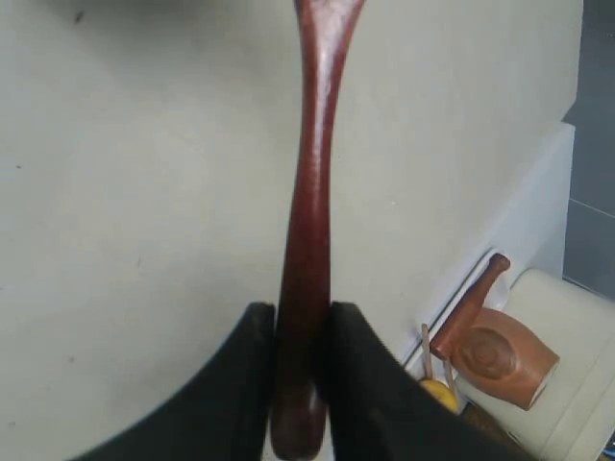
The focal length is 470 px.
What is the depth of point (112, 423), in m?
0.269
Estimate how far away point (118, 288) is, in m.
0.234
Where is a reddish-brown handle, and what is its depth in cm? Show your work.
Pixel: (445, 341)
Opposite edges: (436, 355), (503, 256)
Size in pixels = sqrt((503 - 436)^2 + (355 - 256)^2) = 120 px
True size: about 14.3 cm
Distance from the camera = focal length * true size / size in pixels = 470 * 14.3 / 120 = 56.0 cm
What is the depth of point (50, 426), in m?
0.239
